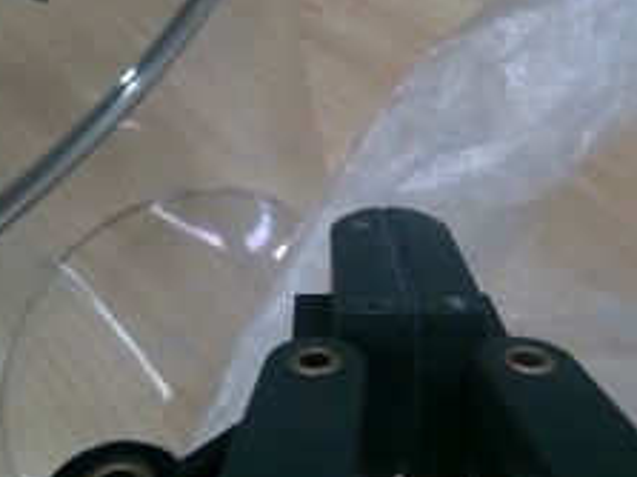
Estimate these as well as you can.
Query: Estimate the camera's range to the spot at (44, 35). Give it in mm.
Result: around 366 millimetres
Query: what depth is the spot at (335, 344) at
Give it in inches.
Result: around 2.9 inches
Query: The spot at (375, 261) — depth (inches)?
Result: around 3.7 inches
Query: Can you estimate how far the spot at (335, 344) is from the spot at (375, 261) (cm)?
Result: around 2.2 centimetres
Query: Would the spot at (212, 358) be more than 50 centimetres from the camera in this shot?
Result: no
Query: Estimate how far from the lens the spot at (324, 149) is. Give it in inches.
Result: around 10.5 inches
